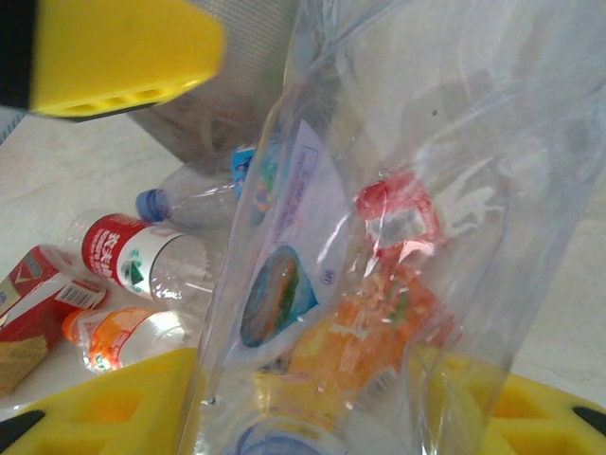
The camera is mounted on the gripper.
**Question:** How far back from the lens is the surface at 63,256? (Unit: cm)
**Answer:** Its depth is about 33.9 centimeters.

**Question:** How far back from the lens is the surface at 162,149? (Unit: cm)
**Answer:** Its depth is about 44.9 centimeters.

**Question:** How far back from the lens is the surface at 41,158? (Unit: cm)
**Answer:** Its depth is about 53.0 centimeters.

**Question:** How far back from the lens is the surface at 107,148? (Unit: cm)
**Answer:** Its depth is about 48.8 centimeters.

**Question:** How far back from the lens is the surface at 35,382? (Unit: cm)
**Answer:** Its depth is about 34.4 centimeters.

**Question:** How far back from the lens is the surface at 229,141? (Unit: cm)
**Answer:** Its depth is about 34.2 centimeters.

